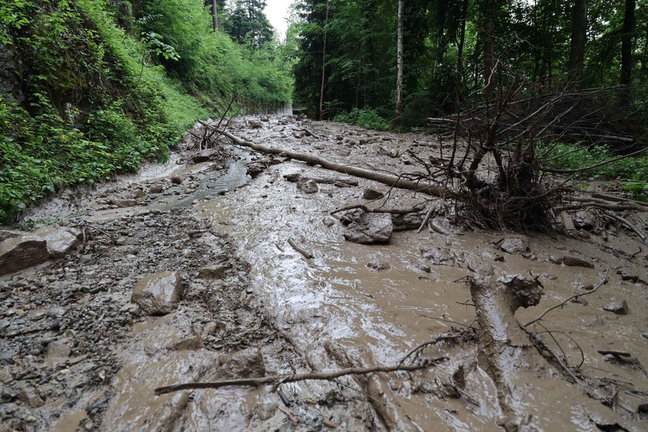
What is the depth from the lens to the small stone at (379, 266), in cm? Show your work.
Opposite edges: (366, 264), (389, 267)
Real size parallel to the image plane ~ 25.3 cm
Apparent size = sqrt((389 - 366)**2 + (267 - 264)**2) = 23 px
Focal length ~ 300 px
Distance = focal length * real size / apparent size = 300 * 25.3 / 23 = 330.0 cm
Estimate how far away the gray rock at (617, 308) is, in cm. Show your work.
Opposite edges: (603, 310), (627, 304)
Real size parallel to the image plane ~ 20.8 cm
Apparent size = sqrt((627 - 603)**2 + (310 - 304)**2) = 25 px
Distance = focal length * real size / apparent size = 300 * 20.8 / 25 = 249.6 cm
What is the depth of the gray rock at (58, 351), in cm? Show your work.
Opposite edges: (46, 350), (70, 350)
Real size parallel to the image plane ~ 17.2 cm
Apparent size = 70 - 46 = 24 px
Distance = focal length * real size / apparent size = 300 * 17.2 / 24 = 215.0 cm
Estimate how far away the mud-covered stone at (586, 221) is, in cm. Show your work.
Opposite edges: (574, 219), (595, 219)
Real size parallel to the image plane ~ 30.9 cm
Apparent size = 595 - 574 = 21 px
Distance = focal length * real size / apparent size = 300 * 30.9 / 21 = 441.4 cm
